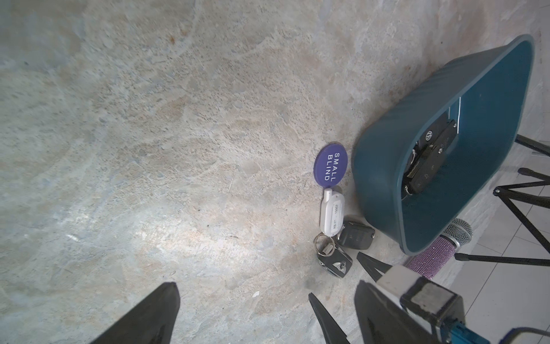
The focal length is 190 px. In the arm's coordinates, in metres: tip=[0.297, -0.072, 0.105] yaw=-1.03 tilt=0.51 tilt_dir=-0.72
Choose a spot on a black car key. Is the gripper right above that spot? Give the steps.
Black car key: at (356, 235)
Where the gripper would land: (219, 209)
Error right in the image ≈ 0.171 m
Error up in the image ≈ -0.068 m
Image right, in the arm's axes = (cos(yaw), sin(yaw)) = (cos(-1.03), sin(-1.03)) = (0.515, -0.857)
Image up, in the arm's axes = (-sin(yaw), cos(yaw)) = (0.857, 0.515)
Move = error right · image right + error up · image up = 0.171 · (0.515, -0.857) + (-0.068) · (0.857, 0.515) = (0.030, -0.182) m
New position = tip + move = (0.297, -0.072) + (0.030, -0.182) = (0.327, -0.254) m
Length of the move = √(0.030² + (-0.182)²) = 0.184 m
Lined up (within 0.02 m)? 0.184 ≥ 0.02, so no
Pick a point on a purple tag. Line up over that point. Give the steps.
Purple tag: at (331, 161)
Where the gripper would land: (219, 209)
Error right in the image ≈ 0.123 m
Error up in the image ≈ 0.029 m
Image right, in the arm's axes = (cos(yaw), sin(yaw)) = (cos(-1.03), sin(-1.03)) = (0.515, -0.857)
Image up, in the arm's axes = (-sin(yaw), cos(yaw)) = (0.857, 0.515)
Move = error right · image right + error up · image up = 0.123 · (0.515, -0.857) + 0.029 · (0.857, 0.515) = (0.088, -0.090) m
New position = tip + move = (0.297, -0.072) + (0.088, -0.090) = (0.385, -0.162) m
Length of the move = √(0.088² + (-0.090)²) = 0.126 m
Already lined up (within 0.02 m)? 0.126 ≥ 0.02, so no
